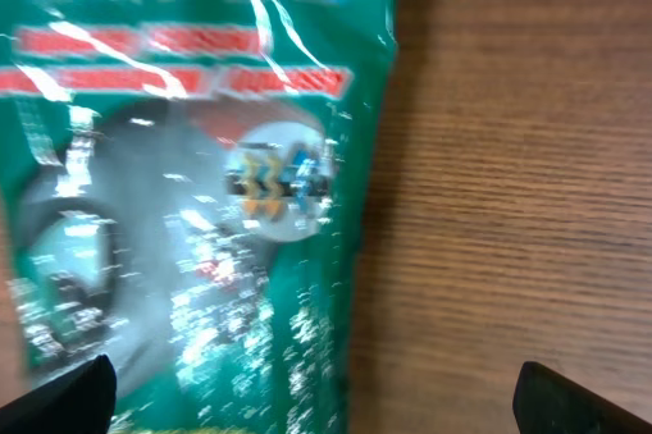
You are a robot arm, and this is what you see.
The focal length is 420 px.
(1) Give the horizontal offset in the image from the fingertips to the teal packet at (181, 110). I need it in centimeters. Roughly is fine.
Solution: 4 left
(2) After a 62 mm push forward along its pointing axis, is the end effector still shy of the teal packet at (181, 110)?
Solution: No
